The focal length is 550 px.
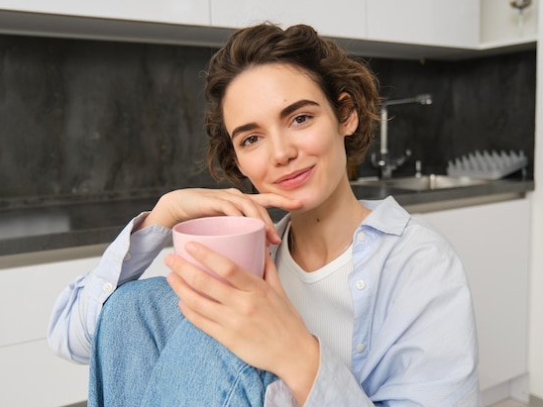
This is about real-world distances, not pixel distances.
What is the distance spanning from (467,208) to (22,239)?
1.49m

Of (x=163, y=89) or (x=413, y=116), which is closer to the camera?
(x=163, y=89)

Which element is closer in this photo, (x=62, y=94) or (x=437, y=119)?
(x=62, y=94)

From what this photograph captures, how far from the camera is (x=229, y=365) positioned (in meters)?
0.51

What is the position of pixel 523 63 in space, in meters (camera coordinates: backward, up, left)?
(-2.43, 0.62, -1.12)

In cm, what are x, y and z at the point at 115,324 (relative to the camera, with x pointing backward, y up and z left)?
(-61, -13, 17)

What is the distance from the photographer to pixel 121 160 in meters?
2.00

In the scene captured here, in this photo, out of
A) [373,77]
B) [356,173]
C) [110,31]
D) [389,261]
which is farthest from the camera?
[356,173]

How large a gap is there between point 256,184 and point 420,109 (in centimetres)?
202

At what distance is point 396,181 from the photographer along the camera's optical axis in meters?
2.60

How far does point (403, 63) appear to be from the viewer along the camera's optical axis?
264 cm

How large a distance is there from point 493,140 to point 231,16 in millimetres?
1504

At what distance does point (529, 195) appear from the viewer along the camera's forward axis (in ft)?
7.03

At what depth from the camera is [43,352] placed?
1.35m

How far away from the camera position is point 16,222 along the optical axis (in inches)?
59.5

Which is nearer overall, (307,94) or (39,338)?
(307,94)

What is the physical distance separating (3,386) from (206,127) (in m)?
0.80

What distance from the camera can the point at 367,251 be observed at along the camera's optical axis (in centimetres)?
88

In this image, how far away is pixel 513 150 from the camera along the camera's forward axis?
252cm

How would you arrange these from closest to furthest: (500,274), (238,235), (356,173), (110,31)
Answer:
(238,235)
(110,31)
(500,274)
(356,173)

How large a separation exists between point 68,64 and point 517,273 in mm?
1837

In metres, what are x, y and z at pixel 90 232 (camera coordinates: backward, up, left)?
(-1.33, -0.07, 0.44)

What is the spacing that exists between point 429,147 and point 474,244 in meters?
0.87
